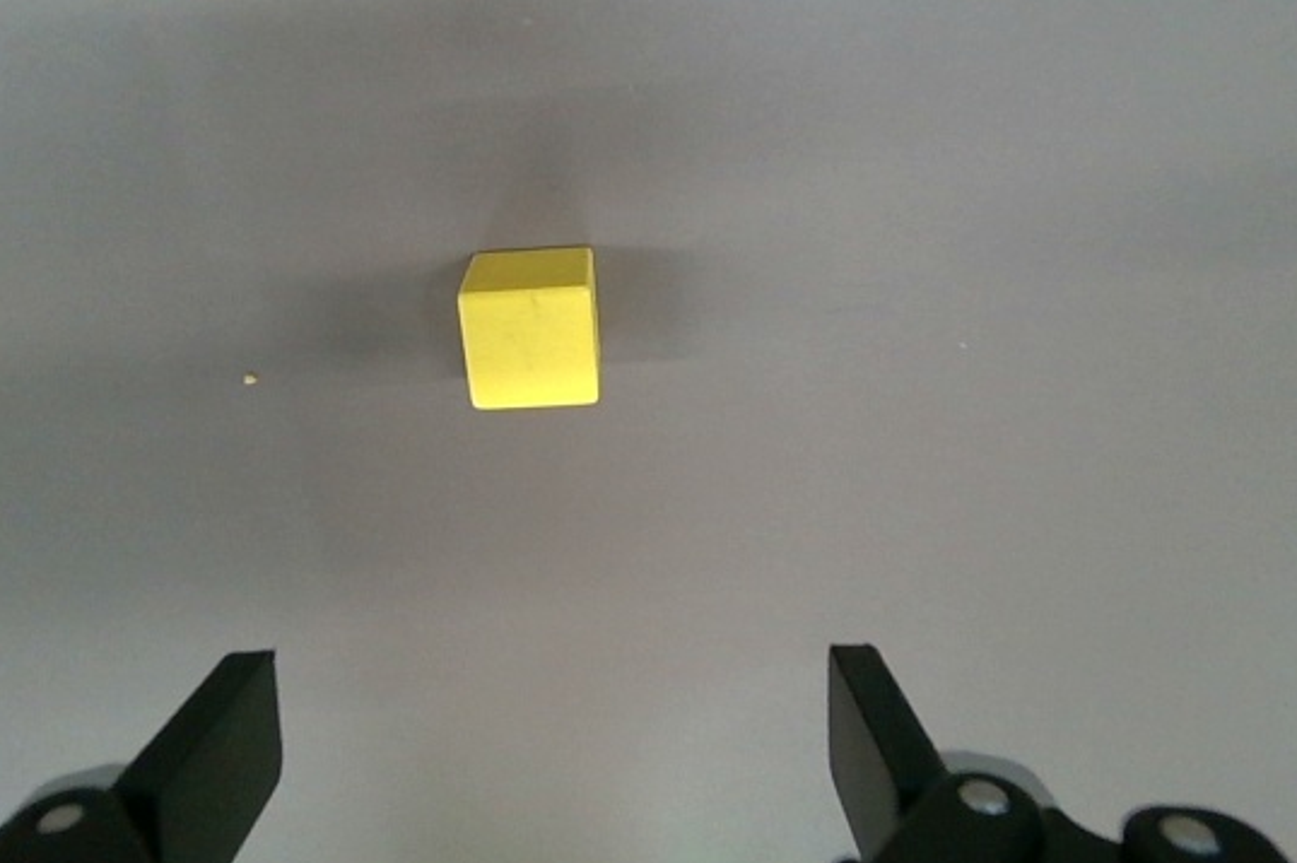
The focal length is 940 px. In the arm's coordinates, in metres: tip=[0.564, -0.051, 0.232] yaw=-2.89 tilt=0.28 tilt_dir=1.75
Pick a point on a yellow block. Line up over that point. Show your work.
Yellow block: pixel (526, 297)
Spot straight below the gripper: (590, 289)
Gap right in the picture ≈ -0.022 m
Gap up in the picture ≈ -0.003 m
Picture right, in the arm's axes = (cos(yaw), sin(yaw)) = (cos(-2.89), sin(-2.89)) = (-0.969, -0.249)
Picture up, in the arm's axes = (-sin(yaw), cos(yaw)) = (0.249, -0.969)
Move = gap right × picture right + gap up × picture up = -0.022 × (-0.969, -0.249) + (-0.003) × (0.249, -0.969) = (0.021, 0.008) m
New position = tip + move = (0.564, -0.051) + (0.021, 0.008) = (0.585, -0.043) m
Length of the move = √(0.021² + 0.008²) = 0.022 m
Lined up before moving (within 0.02 m)? 0.022 ≥ 0.02, so no
